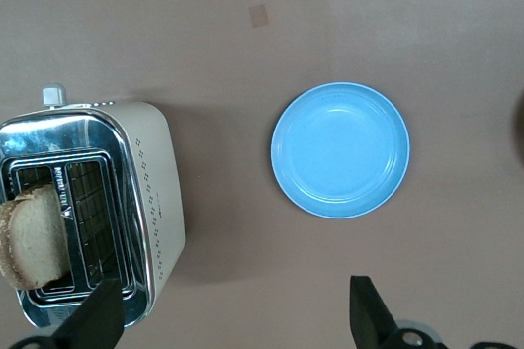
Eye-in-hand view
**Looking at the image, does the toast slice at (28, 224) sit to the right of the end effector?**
No

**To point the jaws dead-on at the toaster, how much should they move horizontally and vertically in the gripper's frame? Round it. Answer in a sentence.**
Move 0.15 meters left and 0.03 meters up to align with the toaster.

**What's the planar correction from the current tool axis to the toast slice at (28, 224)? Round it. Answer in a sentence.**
To line the gripper up with the toast slice at (28, 224) in its own frame, it should move 0.22 meters left and 0.04 meters down.

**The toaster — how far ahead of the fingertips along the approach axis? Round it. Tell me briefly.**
Estimated 0.23 meters.

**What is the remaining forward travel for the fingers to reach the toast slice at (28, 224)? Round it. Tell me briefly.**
The toast slice at (28, 224): 0.21 meters.

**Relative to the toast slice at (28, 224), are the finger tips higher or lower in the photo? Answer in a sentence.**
The finger tips are lower in the photo.

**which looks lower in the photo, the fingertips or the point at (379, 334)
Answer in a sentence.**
In the photo, the point at (379, 334) appears lower than the fingertips.

